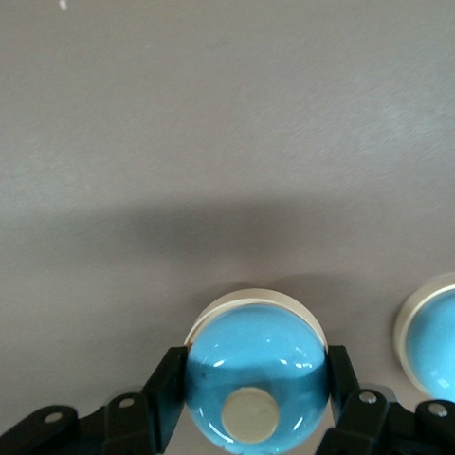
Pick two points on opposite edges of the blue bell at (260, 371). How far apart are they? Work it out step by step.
Real span: about 5.3 cm
Edges: (185, 371), (327, 371)
Span in the image = 327 - 185 = 142 px
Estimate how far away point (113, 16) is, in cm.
17.4
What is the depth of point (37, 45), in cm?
17.8
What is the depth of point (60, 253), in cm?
19.2
